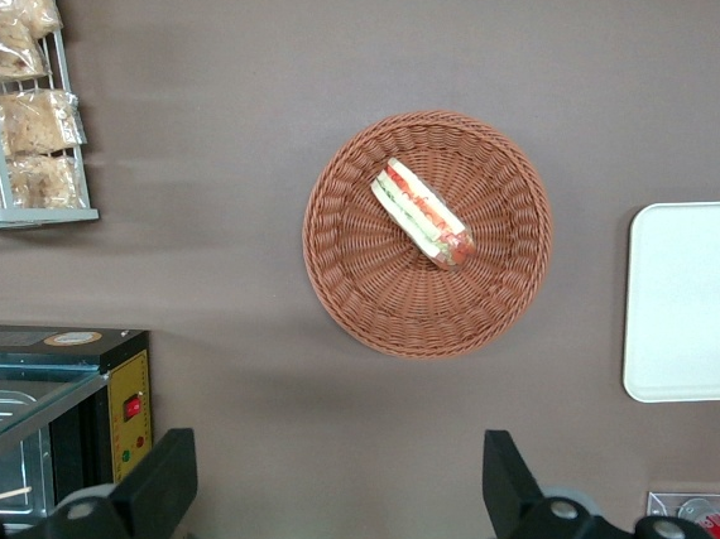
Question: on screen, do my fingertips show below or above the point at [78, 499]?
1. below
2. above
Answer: 2

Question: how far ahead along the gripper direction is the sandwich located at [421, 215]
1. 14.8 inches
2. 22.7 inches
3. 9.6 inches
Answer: 1

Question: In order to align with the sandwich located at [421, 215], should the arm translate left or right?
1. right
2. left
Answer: 1

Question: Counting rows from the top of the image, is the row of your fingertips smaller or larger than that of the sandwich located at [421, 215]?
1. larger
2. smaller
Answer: 1

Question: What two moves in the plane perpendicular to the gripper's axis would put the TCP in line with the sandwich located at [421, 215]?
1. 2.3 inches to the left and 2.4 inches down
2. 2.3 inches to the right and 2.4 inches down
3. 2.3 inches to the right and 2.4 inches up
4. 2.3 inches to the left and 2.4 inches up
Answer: 3

